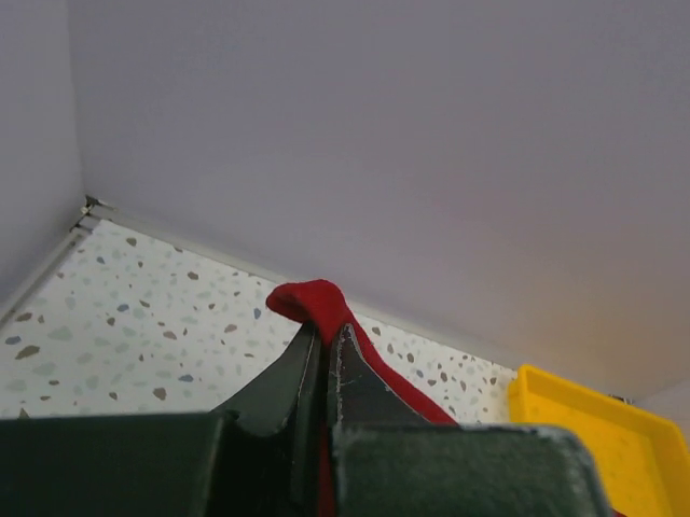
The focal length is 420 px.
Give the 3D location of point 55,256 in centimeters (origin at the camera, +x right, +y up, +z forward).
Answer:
(-45.3, 0.8, 63.5)

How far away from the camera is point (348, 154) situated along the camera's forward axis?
23.08 inches

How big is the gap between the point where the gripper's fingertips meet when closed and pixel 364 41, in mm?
435

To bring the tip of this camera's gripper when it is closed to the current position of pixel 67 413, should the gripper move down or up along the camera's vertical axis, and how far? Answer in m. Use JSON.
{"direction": "down", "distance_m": 0.162}

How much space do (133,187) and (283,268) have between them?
282 millimetres

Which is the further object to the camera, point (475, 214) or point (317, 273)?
point (317, 273)

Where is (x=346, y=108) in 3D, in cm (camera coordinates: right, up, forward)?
(-0.7, 19.8, 53.9)

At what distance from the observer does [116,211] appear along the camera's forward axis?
0.72 meters

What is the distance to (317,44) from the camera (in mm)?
490

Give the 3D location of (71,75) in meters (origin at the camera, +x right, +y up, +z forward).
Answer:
(-0.377, 0.251, 0.559)

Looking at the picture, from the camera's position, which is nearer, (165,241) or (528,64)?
(528,64)

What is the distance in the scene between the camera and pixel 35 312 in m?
0.57

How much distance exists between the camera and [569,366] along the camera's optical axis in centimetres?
86.0

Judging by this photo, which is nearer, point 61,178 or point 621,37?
point 621,37

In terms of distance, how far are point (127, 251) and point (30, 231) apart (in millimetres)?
130

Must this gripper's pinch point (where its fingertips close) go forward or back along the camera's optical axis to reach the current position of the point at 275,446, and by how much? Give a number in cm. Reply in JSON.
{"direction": "back", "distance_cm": 10.5}

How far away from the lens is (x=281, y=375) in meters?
0.10

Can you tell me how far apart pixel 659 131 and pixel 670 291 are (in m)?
0.31

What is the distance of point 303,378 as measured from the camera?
0.305 ft

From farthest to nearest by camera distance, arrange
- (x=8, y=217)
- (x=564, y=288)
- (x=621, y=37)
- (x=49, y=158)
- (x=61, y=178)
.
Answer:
(x=564, y=288)
(x=61, y=178)
(x=49, y=158)
(x=8, y=217)
(x=621, y=37)

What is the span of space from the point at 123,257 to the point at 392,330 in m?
0.48

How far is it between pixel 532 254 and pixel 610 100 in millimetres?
252

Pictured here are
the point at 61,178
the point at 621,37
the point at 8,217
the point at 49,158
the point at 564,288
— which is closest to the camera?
the point at 621,37

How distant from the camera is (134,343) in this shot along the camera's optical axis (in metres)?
0.59

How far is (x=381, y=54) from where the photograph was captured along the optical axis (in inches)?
19.22

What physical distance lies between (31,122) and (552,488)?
0.67m

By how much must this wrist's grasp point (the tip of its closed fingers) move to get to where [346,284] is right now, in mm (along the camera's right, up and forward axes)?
(-2, -18, 628)
